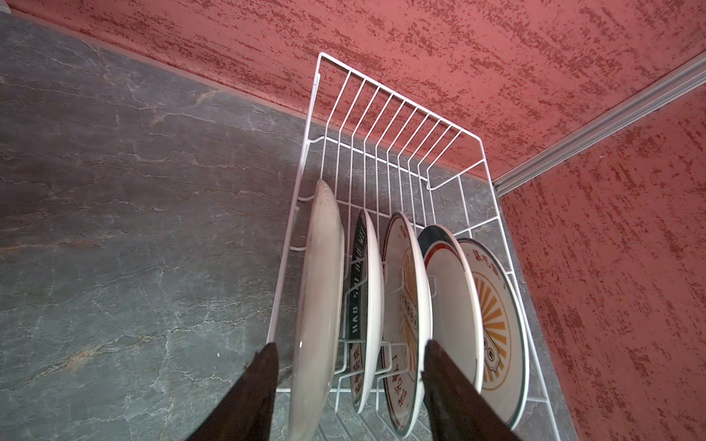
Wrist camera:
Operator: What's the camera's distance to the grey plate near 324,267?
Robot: approx. 5.9 in
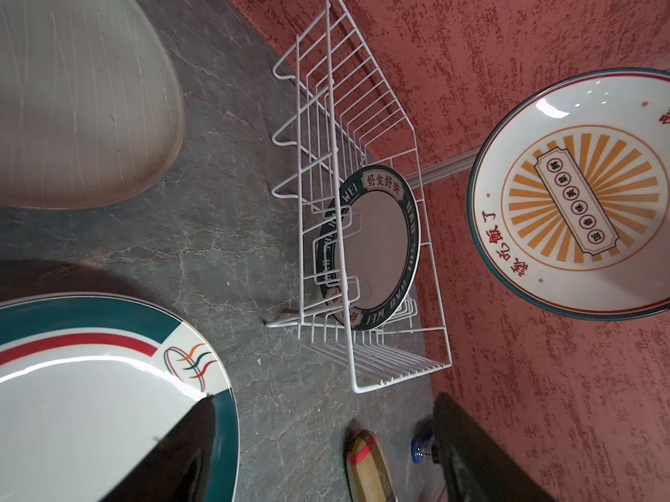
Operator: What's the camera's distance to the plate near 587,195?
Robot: approx. 10.6 in
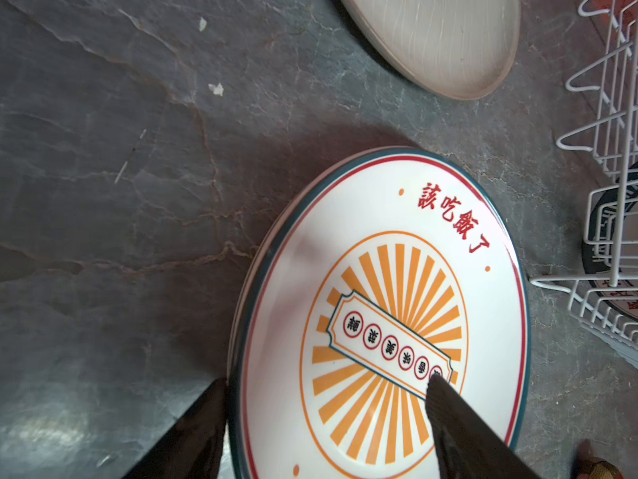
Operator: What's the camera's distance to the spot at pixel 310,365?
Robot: approx. 5.0 in
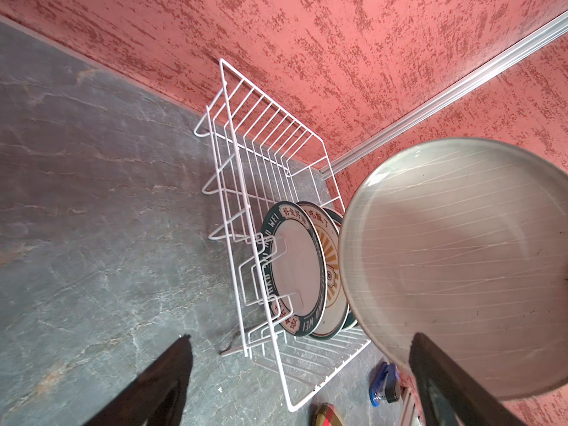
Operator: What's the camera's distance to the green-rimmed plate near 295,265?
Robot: approx. 13.9 in
